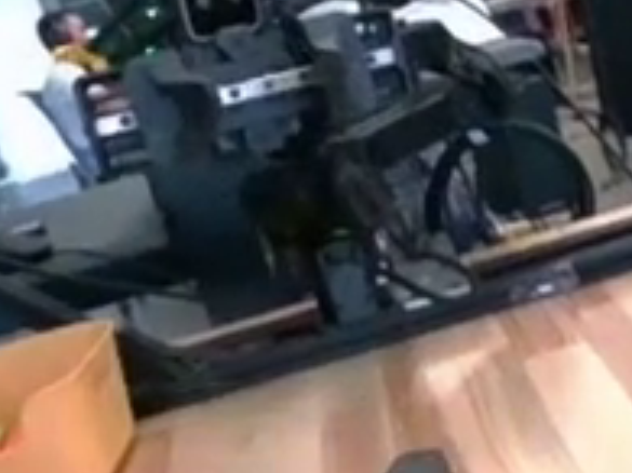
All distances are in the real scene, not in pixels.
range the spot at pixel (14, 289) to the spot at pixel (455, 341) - 309 mm
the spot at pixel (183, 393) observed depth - 776 mm
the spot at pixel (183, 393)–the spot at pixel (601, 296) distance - 306 mm
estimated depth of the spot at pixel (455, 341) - 730 mm
